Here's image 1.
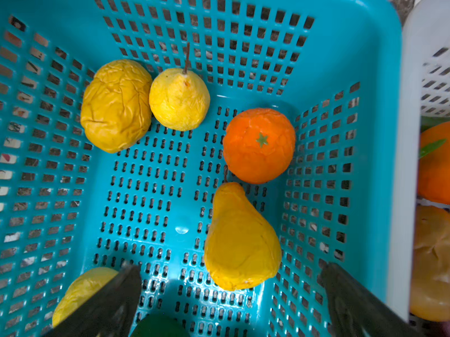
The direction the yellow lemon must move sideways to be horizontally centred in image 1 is right.
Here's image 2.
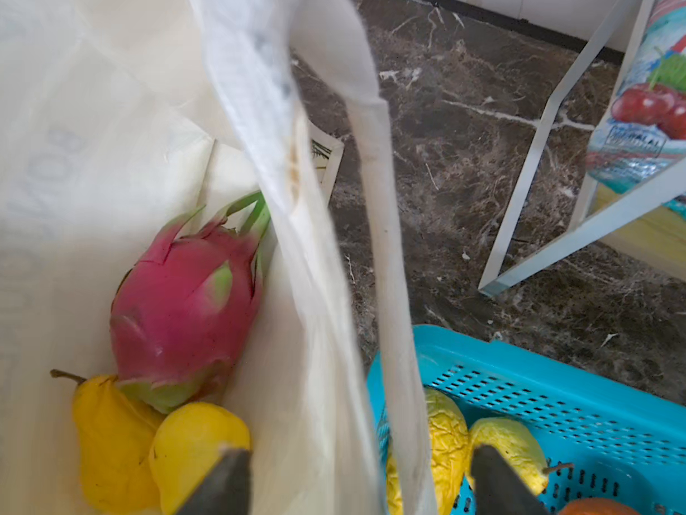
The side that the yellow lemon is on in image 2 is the right.
